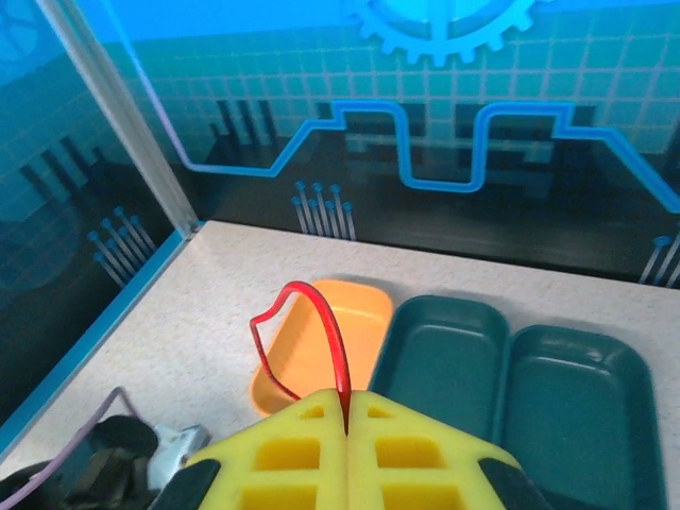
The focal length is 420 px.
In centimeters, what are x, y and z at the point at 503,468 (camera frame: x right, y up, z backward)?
(2.4, -3.1, -6.0)

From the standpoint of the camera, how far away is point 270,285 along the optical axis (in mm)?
799

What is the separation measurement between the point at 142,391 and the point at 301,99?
1.781 ft

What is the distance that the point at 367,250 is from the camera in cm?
82.1

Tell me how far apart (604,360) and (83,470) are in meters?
0.613

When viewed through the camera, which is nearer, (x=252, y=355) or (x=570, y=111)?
(x=570, y=111)

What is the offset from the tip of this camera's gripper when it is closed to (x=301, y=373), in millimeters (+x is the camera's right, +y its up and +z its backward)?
(-65, -144, -559)

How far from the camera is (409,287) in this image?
2.421 feet

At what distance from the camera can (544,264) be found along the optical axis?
0.712m

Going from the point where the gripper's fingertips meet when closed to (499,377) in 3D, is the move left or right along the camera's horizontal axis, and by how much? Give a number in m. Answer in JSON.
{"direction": "right", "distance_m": 0.201}

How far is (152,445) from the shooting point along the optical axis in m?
0.398

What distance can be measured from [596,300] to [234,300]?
2.042ft

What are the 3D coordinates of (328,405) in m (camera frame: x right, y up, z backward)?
(-0.003, -0.029, -0.082)

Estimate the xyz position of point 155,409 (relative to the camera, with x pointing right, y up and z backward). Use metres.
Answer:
(-0.295, -0.239, -0.656)

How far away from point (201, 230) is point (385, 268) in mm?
452

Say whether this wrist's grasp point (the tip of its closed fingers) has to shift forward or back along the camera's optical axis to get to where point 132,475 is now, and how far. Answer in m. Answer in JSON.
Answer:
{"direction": "forward", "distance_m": 0.278}

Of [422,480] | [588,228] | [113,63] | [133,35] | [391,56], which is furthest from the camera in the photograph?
[113,63]

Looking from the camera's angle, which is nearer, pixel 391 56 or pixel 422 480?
pixel 422 480

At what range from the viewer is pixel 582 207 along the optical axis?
2.012 ft

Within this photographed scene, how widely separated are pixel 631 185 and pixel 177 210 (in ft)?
2.878

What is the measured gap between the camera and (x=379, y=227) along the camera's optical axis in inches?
31.43

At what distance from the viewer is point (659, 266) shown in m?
0.634

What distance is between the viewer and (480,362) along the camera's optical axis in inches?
23.92

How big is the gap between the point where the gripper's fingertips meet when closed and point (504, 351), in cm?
51.3

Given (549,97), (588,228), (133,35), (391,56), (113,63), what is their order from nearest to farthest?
(549,97) < (391,56) < (588,228) < (133,35) < (113,63)

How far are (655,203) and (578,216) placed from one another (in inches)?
3.72

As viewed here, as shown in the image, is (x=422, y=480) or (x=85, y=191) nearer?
(x=422, y=480)
